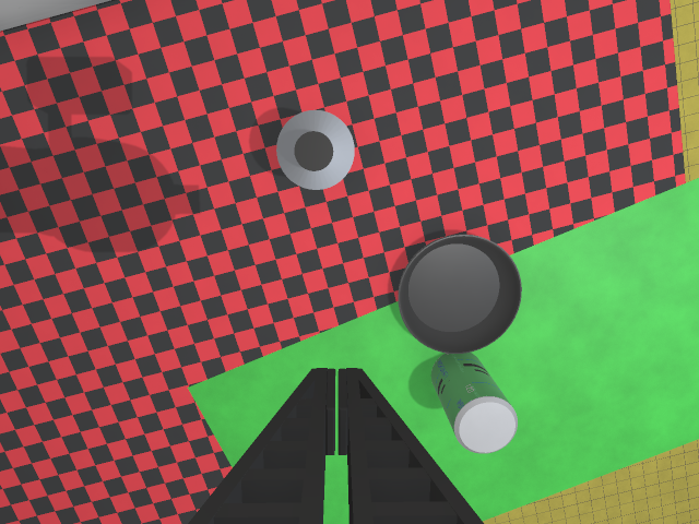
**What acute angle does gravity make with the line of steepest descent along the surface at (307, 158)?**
90°

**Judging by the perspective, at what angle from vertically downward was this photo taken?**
14°

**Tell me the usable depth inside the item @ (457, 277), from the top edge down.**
2.8 cm

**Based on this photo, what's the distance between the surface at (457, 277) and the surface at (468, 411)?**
15.9 cm

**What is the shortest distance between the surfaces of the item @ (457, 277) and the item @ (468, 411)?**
0.8 cm

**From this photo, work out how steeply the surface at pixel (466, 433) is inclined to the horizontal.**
1°

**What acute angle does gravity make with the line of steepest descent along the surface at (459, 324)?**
89°

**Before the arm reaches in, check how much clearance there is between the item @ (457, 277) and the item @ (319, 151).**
12.3 cm

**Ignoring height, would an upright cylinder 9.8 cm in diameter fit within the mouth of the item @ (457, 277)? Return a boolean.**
True

